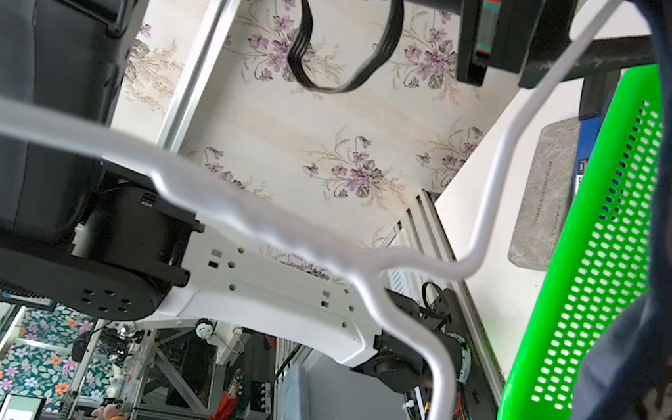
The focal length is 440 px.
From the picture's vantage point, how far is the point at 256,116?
26.94 inches

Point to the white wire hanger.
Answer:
(264,226)

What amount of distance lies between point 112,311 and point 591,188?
1.222 feet

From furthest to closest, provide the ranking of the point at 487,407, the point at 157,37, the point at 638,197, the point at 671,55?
the point at 157,37, the point at 487,407, the point at 638,197, the point at 671,55

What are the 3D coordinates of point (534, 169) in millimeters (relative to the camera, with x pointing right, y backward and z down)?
(229, -480, -43)

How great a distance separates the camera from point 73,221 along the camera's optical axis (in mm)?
313

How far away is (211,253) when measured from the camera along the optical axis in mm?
380

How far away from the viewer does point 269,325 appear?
1.357ft

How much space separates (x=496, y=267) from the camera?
20.69 inches

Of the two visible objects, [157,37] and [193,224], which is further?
[157,37]

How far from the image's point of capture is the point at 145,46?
62.1 cm

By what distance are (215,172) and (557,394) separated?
1.877ft

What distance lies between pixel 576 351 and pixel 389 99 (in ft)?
1.484

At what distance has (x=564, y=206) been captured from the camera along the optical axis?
0.420 m

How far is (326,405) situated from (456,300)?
0.360 metres

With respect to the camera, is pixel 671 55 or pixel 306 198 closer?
pixel 671 55

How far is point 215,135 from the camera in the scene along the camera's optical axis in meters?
0.698

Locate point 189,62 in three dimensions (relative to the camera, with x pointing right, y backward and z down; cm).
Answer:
(-17.8, -60.6, -17.2)
